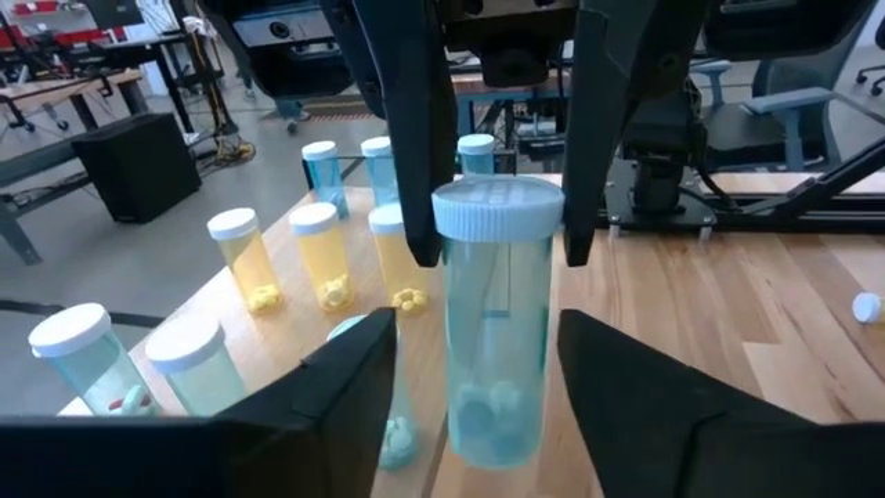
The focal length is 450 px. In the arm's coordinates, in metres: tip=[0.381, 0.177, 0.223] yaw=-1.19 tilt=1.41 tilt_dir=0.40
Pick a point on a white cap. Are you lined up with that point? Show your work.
White cap: at (75, 327)
Going straight down, the gripper lands: below the image
Error right in the image ≈ -0.164 m
Error up in the image ≈ 0.055 m
Image right, in the arm's axes = (cos(yaw), sin(yaw)) = (cos(-1.19), sin(-1.19)) = (0.372, -0.928)
Image up, in the arm's axes = (-sin(yaw), cos(yaw)) = (0.928, 0.372)
Move = error right × image right + error up × image up = -0.164 × (0.372, -0.928) + 0.055 × (0.928, 0.372) = (-0.010, 0.173) m
Goal = tip + move = (0.381, 0.177) + (-0.010, 0.173) = (0.371, 0.350) m
Distance to move = √((-0.010)² + 0.173²) = 0.173 m
Lined up (within 0.02 m)? 0.173 ≥ 0.02, so no
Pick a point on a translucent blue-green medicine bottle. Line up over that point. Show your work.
Translucent blue-green medicine bottle: at (321, 151)
Going straight down, the gripper lands: below the image
Error right in the image ≈ -0.112 m
Error up in the image ≈ 0.256 m
Image right, in the arm's axes = (cos(yaw), sin(yaw)) = (cos(-1.19), sin(-1.19)) = (0.372, -0.928)
Image up, in the arm's axes = (-sin(yaw), cos(yaw)) = (0.928, 0.372)
Move = error right × image right + error up × image up = -0.112 × (0.372, -0.928) + 0.256 × (0.928, 0.372) = (0.196, 0.199) m
Goal = tip + move = (0.381, 0.177) + (0.196, 0.199) = (0.577, 0.376) m
Distance to move = √(0.196² + 0.199²) = 0.279 m
Already lined up (within 0.02 m)? 0.279 ≥ 0.02, so no
